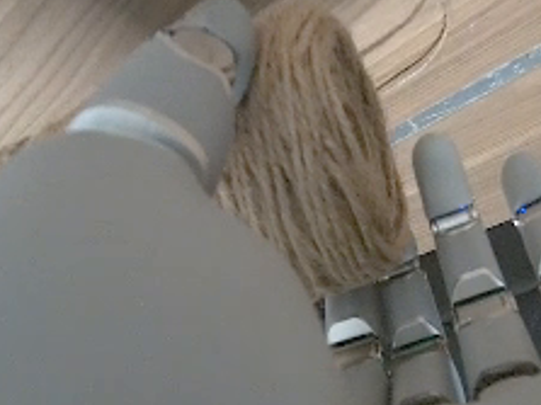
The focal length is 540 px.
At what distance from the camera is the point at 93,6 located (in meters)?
0.247

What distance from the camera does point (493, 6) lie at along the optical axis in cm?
27.1

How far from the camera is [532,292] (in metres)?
0.521

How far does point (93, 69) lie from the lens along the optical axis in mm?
282

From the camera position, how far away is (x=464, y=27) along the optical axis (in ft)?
0.930

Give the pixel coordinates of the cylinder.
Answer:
[314,127]

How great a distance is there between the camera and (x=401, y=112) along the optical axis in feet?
1.138
